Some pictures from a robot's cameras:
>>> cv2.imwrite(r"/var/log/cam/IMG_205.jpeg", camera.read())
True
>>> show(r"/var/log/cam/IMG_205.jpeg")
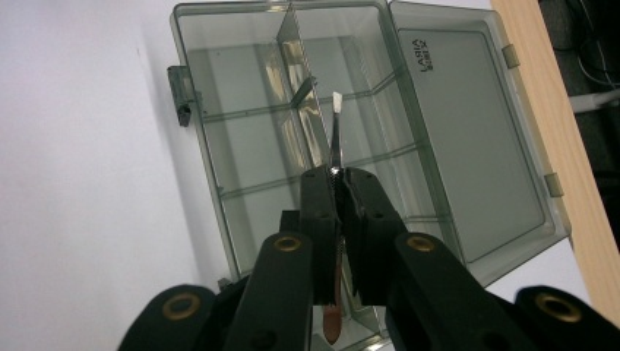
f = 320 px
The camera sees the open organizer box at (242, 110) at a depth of 20 centimeters.
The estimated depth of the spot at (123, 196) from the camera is 18 centimeters.
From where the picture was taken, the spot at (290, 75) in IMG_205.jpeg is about 21 centimeters away.
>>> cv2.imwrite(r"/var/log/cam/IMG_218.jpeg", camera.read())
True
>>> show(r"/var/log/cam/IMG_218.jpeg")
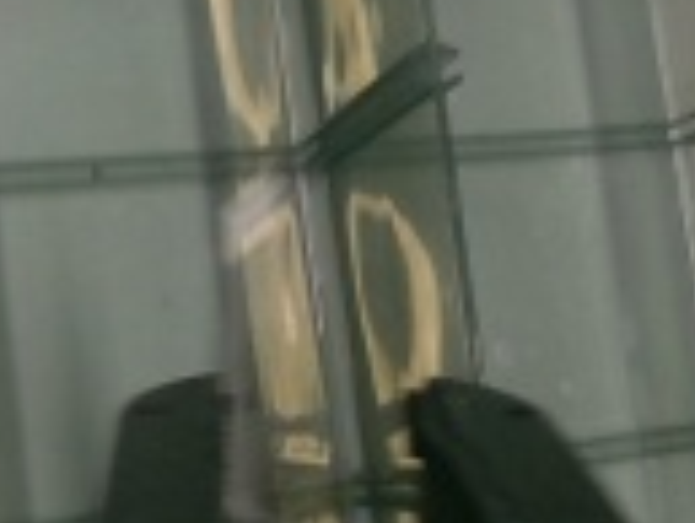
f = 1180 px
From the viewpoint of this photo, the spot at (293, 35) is 17 centimeters away.
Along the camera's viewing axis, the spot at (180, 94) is 17 centimeters out.
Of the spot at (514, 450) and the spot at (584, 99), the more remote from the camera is the spot at (584, 99).
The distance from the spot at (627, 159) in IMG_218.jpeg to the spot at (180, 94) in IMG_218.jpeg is 7 centimeters.
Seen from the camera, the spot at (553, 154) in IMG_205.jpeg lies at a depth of 32 centimeters.
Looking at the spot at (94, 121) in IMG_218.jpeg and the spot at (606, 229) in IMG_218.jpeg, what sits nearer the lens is the spot at (94, 121) in IMG_218.jpeg.
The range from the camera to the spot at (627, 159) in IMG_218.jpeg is 19 centimeters.
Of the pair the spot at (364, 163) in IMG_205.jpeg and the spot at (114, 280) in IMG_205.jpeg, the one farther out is the spot at (364, 163) in IMG_205.jpeg.
